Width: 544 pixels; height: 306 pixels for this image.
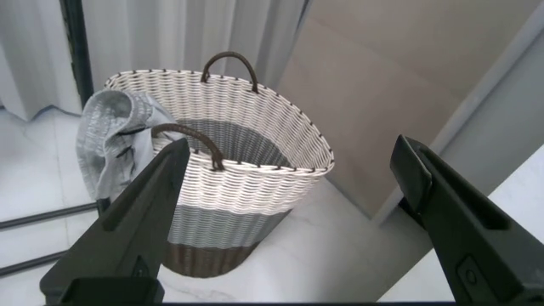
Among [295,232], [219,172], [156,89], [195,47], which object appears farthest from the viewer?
[195,47]

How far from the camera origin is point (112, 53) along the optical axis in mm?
1118

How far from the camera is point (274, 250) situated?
89.1 centimetres

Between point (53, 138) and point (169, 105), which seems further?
point (53, 138)

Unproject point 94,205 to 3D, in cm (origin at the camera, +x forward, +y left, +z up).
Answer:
(83.5, 53.6, -15.5)

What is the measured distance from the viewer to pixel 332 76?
45.30 inches

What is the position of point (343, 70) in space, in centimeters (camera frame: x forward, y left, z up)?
(110.8, -30.1, 33.9)

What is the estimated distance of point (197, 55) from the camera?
4.269 feet

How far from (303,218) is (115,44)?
1.019m

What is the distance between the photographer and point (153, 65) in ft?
4.090

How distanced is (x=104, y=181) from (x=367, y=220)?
3.084ft

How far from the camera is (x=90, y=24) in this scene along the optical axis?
3.308ft

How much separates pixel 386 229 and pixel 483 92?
1.919 feet

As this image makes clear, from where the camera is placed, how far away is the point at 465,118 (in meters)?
0.833

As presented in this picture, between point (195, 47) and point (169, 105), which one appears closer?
point (169, 105)

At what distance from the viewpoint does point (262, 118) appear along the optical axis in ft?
2.511

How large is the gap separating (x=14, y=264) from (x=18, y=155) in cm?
41.3

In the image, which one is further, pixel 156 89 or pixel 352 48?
pixel 352 48

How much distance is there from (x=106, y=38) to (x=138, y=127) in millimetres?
859

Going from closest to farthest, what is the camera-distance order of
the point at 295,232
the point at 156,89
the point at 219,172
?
the point at 219,172 < the point at 156,89 < the point at 295,232

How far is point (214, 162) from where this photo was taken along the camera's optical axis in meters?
0.477

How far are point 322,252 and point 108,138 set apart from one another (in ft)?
2.472

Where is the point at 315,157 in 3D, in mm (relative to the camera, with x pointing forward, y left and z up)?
(648, -109, -7)
